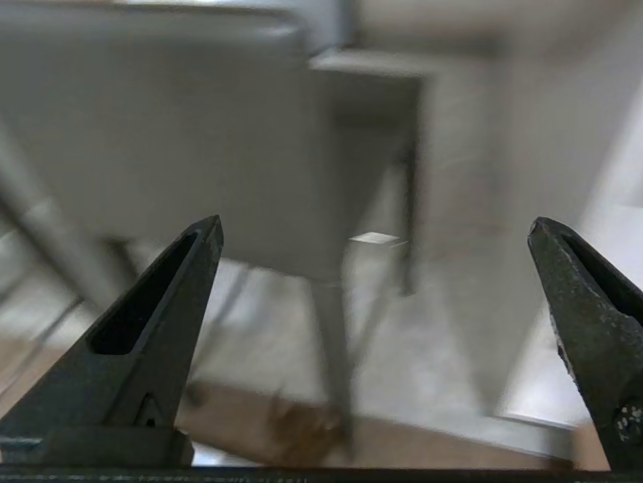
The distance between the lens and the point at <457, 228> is one hundred eighteen centimetres.
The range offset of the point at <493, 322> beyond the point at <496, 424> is fifteen centimetres.
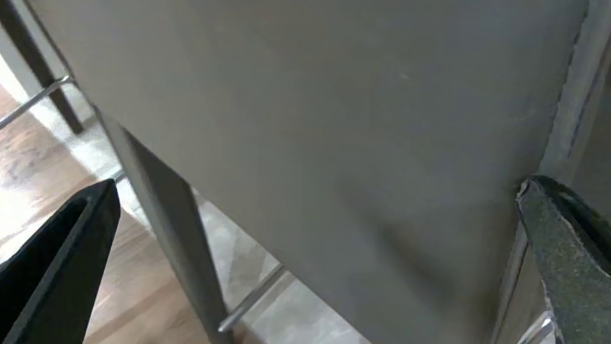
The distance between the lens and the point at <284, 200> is twenty-six centimetres.
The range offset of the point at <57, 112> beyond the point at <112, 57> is ninety centimetres.
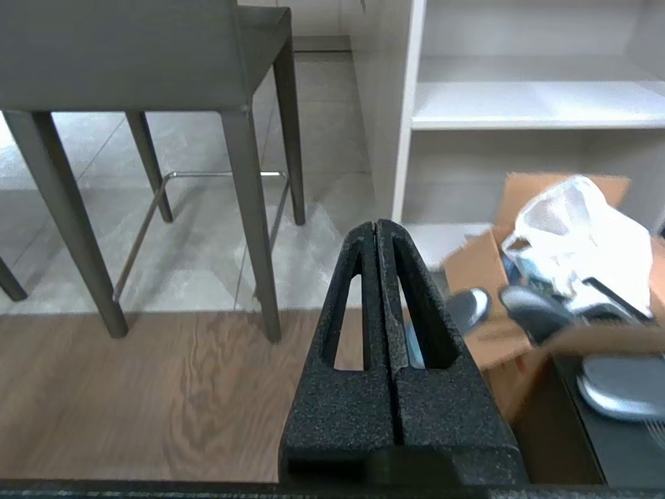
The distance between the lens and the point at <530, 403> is seventy-three centimetres.
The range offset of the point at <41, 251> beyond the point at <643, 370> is sixty-two centimetres.
